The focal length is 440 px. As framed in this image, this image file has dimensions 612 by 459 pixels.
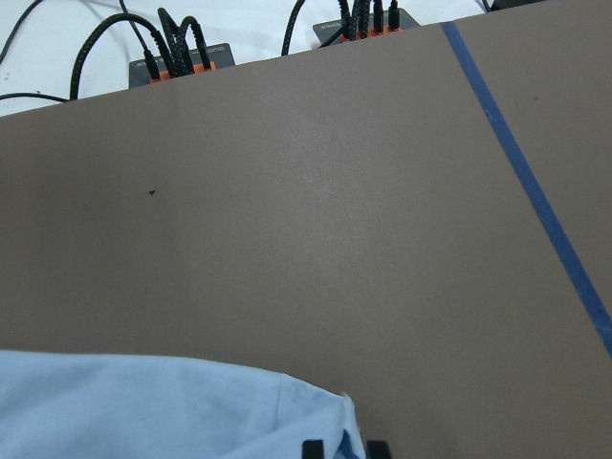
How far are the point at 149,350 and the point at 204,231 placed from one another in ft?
0.223

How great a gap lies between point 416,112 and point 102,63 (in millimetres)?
296

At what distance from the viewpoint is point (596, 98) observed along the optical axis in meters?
0.287

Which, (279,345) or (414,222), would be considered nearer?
(279,345)

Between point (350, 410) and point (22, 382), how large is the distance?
15.8 centimetres

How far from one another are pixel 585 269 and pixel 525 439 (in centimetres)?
9.7

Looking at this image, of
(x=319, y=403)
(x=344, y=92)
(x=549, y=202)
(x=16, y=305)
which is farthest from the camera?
(x=344, y=92)

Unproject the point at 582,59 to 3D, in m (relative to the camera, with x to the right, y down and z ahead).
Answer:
(0.188, -0.115, 0.300)

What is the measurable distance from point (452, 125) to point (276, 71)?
0.393ft

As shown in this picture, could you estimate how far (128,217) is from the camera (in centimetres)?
25.0

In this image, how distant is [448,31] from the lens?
31.1 cm

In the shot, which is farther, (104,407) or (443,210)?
(443,210)

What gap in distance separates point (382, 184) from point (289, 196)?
56 mm

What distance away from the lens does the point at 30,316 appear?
0.745 ft

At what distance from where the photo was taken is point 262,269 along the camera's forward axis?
23.9 cm

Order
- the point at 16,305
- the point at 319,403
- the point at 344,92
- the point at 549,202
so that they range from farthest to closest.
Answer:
the point at 344,92
the point at 549,202
the point at 16,305
the point at 319,403

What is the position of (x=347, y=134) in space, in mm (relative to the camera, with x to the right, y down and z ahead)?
(25, -58, 275)

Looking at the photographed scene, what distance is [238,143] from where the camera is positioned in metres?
0.271

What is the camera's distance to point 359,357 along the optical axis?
221 mm

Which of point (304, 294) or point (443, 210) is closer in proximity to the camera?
point (304, 294)

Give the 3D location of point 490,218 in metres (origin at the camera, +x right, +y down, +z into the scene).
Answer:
(0.104, -0.005, 0.252)

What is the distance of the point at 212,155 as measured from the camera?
0.268 m

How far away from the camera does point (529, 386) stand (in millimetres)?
216
